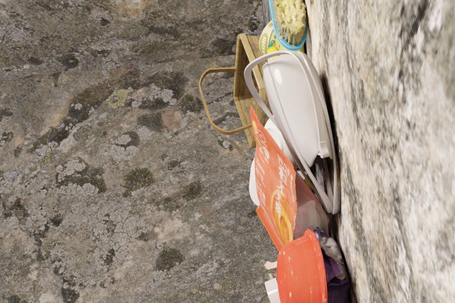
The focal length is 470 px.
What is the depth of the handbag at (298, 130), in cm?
65.1
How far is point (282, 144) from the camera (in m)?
0.787
